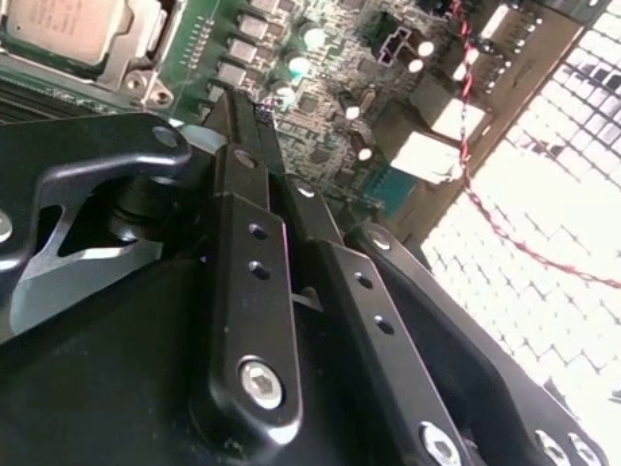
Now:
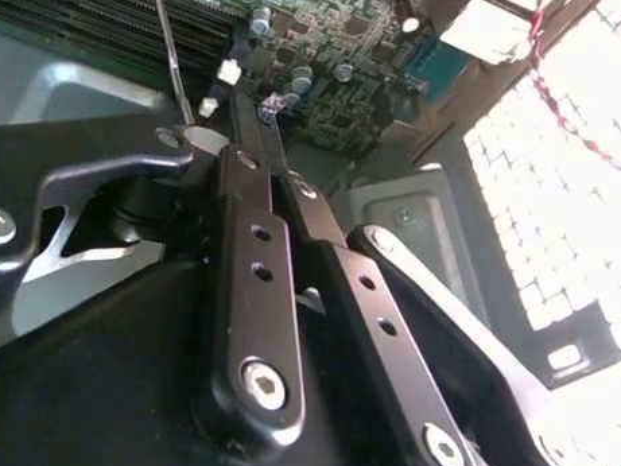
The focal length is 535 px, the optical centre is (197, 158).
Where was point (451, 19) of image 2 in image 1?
[397, 149]
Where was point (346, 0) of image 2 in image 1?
[310, 136]
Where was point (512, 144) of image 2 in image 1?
[461, 250]
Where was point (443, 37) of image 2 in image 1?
[393, 163]
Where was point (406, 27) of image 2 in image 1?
[361, 156]
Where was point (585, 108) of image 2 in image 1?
[512, 216]
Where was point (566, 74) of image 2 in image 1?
[493, 190]
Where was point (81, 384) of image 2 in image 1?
on the gripper
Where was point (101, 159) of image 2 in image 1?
on the gripper
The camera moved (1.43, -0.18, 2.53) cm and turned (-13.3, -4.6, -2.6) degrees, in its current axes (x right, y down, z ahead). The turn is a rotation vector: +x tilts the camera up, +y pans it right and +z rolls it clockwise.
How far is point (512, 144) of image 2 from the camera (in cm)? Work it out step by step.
Same point in image 1: (461, 250)
Lens distortion: small
Corrected for the turn = (461, 250) rotated by (13.3, 4.6, 2.6) degrees = (510, 139)
Disparity in y = 139 - 144 = -5 px, too small to triangulate
Estimated depth ≈ 16.3 cm
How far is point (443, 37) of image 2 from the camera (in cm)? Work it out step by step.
Same point in image 1: (393, 163)
Lens distortion: small
Corrected for the turn = (393, 163) rotated by (13.3, 4.6, 2.6) degrees = (451, 45)
Disparity in x = 451 - 443 = 8 px, too small to triangulate
Estimated depth ≈ 17.0 cm
